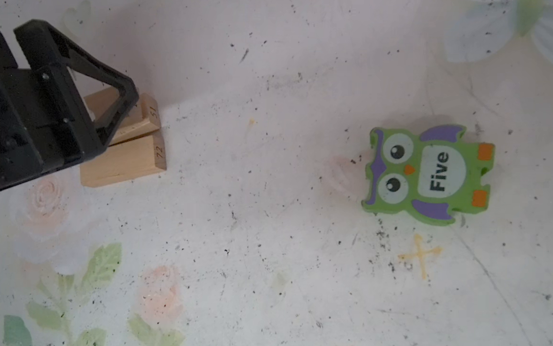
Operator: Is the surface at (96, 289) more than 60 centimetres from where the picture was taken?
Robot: no
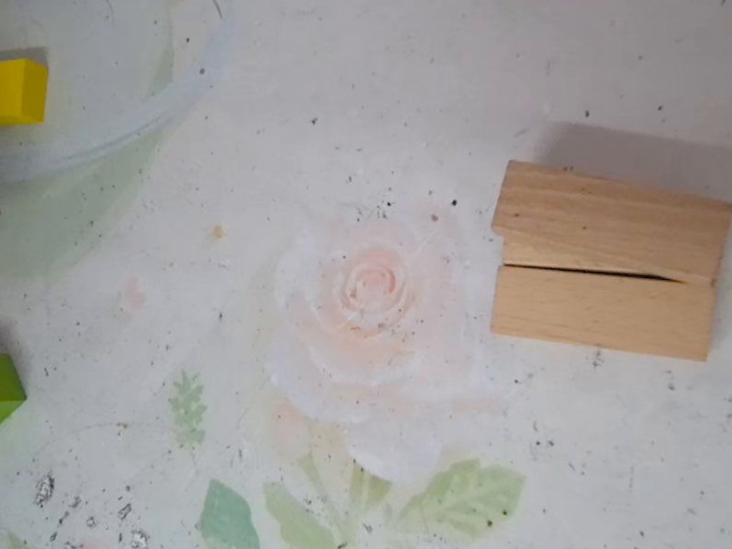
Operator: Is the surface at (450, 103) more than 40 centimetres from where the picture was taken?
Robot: no
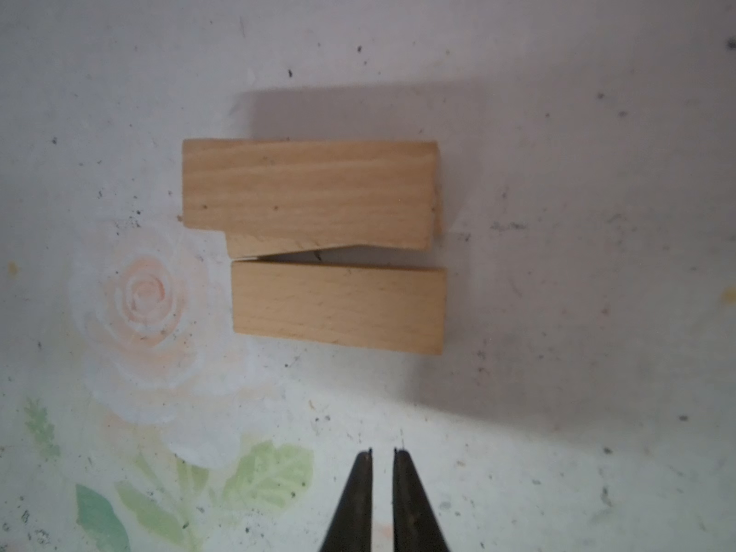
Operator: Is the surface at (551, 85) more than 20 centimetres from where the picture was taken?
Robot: no
